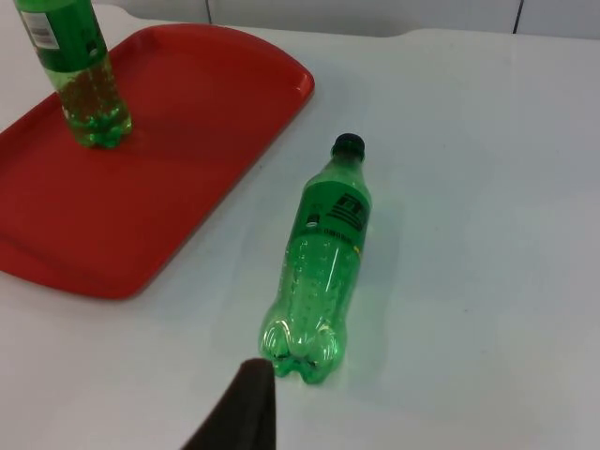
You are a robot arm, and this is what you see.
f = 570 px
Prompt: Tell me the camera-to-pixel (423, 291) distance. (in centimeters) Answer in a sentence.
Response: Looking through the camera, pixel (423, 291) is about 47.1 cm away.

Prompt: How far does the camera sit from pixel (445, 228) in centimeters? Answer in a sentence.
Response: The depth of pixel (445, 228) is 51.3 cm.

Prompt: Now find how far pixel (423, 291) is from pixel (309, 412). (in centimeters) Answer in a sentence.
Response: The distance separating pixel (309, 412) and pixel (423, 291) is roughly 14.0 cm.

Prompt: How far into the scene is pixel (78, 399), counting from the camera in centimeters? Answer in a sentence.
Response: In this image, the depth of pixel (78, 399) is roughly 42.3 cm.

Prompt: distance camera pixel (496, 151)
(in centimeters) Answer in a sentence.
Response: The depth of pixel (496, 151) is 57.5 cm.

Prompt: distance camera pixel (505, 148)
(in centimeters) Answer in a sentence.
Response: In camera coordinates, pixel (505, 148) has a depth of 57.7 cm.

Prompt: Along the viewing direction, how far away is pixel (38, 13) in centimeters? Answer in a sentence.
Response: In camera coordinates, pixel (38, 13) has a depth of 47.8 cm.

